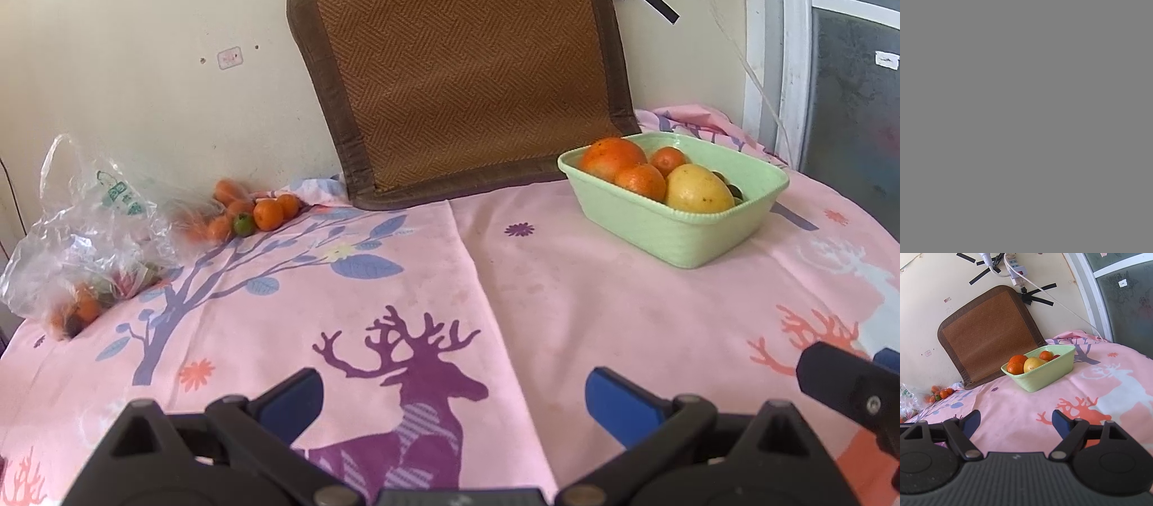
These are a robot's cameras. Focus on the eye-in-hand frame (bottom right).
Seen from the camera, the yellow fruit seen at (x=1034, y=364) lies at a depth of 13 inches.
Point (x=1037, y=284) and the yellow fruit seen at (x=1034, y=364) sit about 16 inches from each other.
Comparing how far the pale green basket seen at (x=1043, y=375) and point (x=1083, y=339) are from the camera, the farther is point (x=1083, y=339).
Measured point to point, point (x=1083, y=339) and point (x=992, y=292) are 16 inches apart.
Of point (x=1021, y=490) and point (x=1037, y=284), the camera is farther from point (x=1037, y=284).
